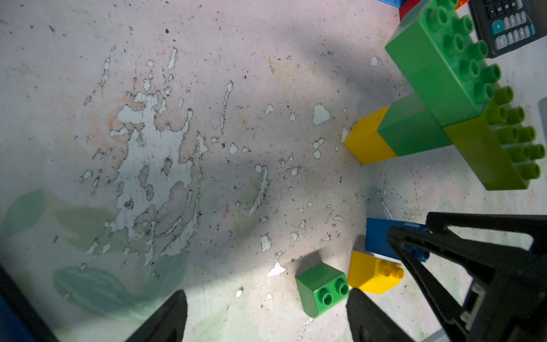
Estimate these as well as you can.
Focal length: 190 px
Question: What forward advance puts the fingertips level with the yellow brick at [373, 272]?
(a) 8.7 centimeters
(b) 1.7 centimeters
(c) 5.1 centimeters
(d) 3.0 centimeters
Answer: c

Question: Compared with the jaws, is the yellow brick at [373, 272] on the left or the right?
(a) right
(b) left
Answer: a

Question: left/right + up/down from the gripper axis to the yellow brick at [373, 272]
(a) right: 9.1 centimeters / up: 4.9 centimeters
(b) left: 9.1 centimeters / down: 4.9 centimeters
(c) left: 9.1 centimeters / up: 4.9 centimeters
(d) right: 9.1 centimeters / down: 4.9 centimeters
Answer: d

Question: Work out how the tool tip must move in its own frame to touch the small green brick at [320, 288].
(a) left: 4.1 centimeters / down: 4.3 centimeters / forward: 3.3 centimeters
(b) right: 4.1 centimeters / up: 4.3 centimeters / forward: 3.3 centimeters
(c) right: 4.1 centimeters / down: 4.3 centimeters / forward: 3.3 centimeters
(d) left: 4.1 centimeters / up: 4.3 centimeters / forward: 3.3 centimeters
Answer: c

